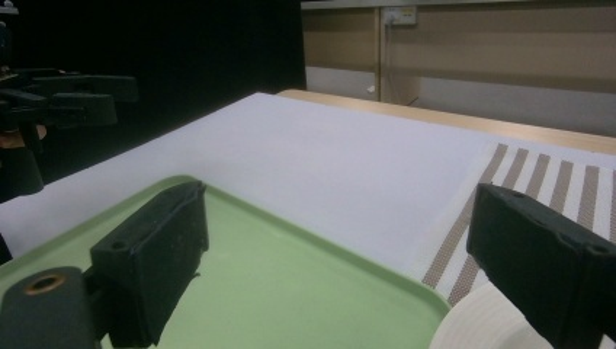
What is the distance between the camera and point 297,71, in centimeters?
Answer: 138 centimeters
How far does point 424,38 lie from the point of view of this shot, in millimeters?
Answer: 1565 millimeters
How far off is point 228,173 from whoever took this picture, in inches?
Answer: 17 inches
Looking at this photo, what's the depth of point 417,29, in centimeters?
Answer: 157 centimeters
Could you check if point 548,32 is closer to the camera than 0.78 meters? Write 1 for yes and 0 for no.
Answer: 0
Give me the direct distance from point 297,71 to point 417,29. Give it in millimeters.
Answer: 682 millimeters
